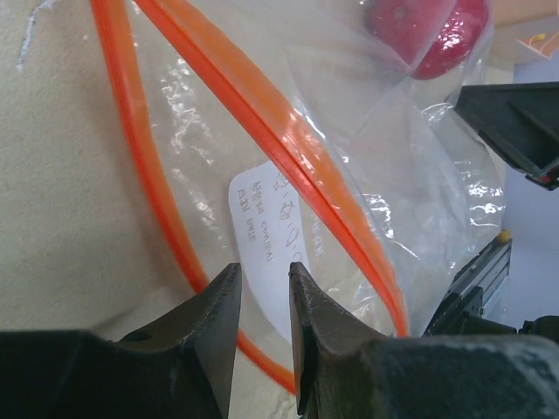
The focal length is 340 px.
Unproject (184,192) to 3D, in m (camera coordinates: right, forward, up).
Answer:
(-0.044, 0.152, 0.009)

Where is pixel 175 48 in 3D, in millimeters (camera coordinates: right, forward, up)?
(-44, 137, 67)

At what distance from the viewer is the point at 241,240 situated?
0.586ft

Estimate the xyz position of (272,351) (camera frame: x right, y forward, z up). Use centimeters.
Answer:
(-0.7, 20.6, -8.4)

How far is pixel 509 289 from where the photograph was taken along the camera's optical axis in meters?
0.662

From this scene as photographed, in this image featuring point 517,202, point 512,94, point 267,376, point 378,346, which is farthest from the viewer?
point 517,202

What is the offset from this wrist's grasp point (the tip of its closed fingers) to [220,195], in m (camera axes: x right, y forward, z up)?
(-0.023, 0.018, 0.033)

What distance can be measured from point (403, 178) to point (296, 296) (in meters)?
0.230

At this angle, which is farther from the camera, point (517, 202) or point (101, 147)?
point (517, 202)

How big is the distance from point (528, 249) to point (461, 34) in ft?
1.837

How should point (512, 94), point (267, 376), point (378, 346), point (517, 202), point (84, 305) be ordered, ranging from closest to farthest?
point (378, 346)
point (84, 305)
point (267, 376)
point (512, 94)
point (517, 202)

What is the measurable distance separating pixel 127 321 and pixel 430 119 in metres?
0.314

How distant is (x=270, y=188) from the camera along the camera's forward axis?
0.620ft

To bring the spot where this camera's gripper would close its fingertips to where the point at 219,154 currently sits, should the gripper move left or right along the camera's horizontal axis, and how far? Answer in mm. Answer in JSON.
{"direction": "left", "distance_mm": 23}

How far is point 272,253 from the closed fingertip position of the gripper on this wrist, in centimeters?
4.8

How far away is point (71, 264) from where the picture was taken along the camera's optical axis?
4.82 inches

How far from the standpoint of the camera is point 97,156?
0.125 metres

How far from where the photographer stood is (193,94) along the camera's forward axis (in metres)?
0.149

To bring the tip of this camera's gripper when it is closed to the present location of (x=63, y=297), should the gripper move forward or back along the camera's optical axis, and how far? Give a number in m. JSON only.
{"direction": "back", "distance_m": 0.026}

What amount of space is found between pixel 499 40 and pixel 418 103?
14.6 cm

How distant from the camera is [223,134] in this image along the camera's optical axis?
6.41 inches

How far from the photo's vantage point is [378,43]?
0.233 metres

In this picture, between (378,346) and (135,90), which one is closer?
(378,346)

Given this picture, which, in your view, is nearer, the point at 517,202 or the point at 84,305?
the point at 84,305

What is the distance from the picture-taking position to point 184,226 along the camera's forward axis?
0.504 ft

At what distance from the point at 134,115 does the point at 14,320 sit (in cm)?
8.3

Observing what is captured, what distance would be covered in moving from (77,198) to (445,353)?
12.8 cm
